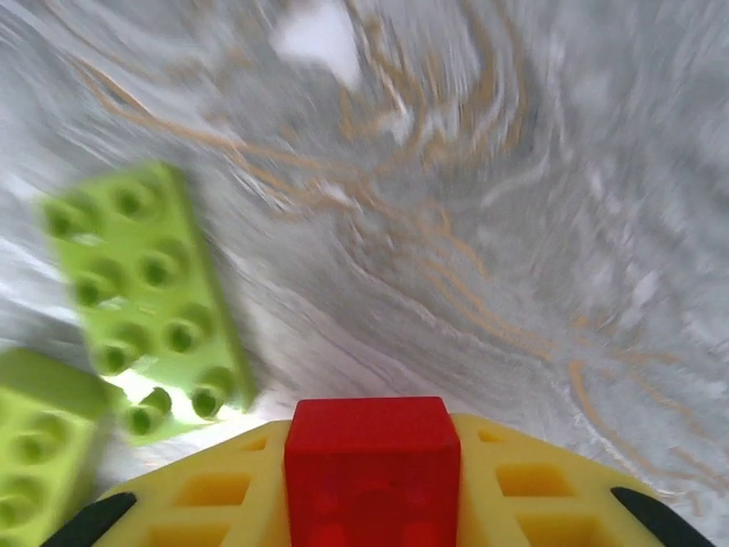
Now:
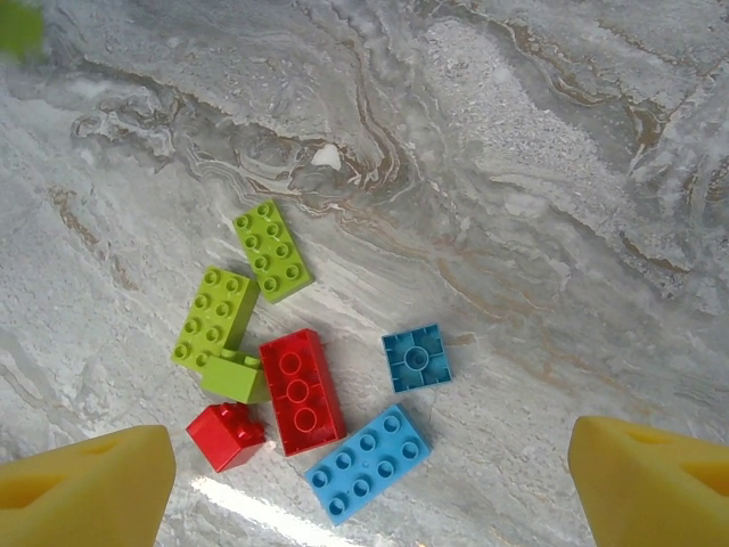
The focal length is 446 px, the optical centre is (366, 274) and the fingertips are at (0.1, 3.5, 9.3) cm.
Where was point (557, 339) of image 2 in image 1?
out of view
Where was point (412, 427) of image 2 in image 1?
out of view
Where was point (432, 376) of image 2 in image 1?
out of view
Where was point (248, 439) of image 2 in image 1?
out of view
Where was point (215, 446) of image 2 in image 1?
out of view
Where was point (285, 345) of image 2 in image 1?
out of view
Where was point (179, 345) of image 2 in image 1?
out of view
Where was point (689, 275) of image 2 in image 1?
out of view
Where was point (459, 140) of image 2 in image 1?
[676, 66]
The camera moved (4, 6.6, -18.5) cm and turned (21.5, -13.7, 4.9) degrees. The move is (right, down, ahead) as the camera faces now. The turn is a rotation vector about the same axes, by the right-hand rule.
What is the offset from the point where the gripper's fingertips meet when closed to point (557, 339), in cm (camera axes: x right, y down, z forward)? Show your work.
Match in image 1: out of view, so can't triangulate
Estimated depth ~ 24.7 cm
Right of the camera = (x - centre x) * depth / focal length = (557 - 366) * 24.7 / 446 = 10.6 cm
Down from the camera = (y - centre y) * depth / focal length = (339 - 274) * 24.7 / 446 = 3.6 cm
Offset = (right, down, depth) - fingertips = (10.6, 3.6, 24.7) - (0.1, 3.5, 9.3) = (10.5, 0.1, 15.4) cm
If I closed now, would that point be between the fingertips? no
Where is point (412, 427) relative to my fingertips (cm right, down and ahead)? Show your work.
Match in image 1: out of view, so can't triangulate
Estimated depth ~ 23.4 cm
Right of the camera = (x - centre x) * depth / focal length = (412 - 366) * 23.4 / 446 = 2.4 cm
Down from the camera = (y - centre y) * depth / focal length = (427 - 274) * 23.4 / 446 = 8.0 cm
Offset = (right, down, depth) - fingertips = (2.4, 8.0, 23.4) - (0.1, 3.5, 9.3) = (2.3, 4.5, 14.1) cm
If I closed now, would that point be between the fingertips? no
